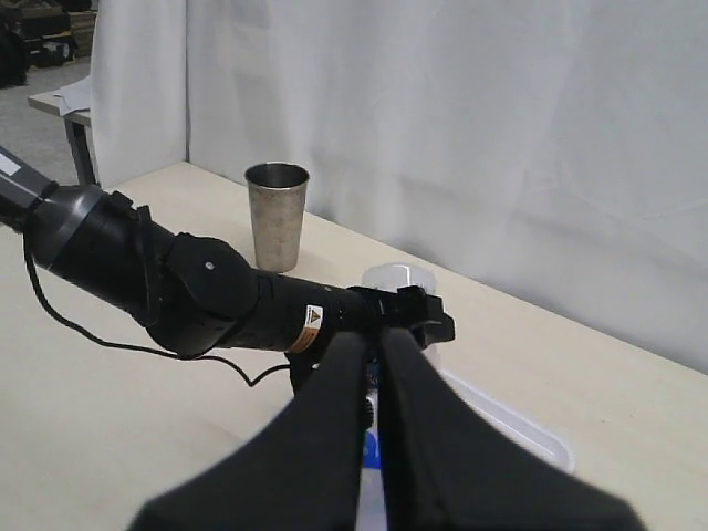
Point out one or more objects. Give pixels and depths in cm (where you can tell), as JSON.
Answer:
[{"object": "container", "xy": [397, 278]}, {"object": "cup", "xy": [274, 216], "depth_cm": 75.7}]

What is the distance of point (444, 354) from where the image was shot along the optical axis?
2.310 ft

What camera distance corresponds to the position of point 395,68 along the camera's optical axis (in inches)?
31.03

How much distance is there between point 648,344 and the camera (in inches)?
29.69

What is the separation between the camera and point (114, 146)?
99.1cm

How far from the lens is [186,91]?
1034 millimetres

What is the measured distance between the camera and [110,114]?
951mm

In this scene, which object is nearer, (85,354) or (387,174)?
(85,354)

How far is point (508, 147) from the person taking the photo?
74.9 cm

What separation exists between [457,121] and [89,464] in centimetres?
60.7

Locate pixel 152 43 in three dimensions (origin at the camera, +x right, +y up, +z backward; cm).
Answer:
(-33.9, 33.7, -92.9)

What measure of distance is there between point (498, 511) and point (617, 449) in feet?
2.112

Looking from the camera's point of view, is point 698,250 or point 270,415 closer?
point 270,415

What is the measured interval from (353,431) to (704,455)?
0.684 meters

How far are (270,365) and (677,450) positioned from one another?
46.6 centimetres

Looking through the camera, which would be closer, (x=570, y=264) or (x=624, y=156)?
(x=624, y=156)

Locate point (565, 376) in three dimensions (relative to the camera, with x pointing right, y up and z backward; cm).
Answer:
(26.7, -16.8, -69.0)

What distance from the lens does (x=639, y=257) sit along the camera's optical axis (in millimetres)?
715
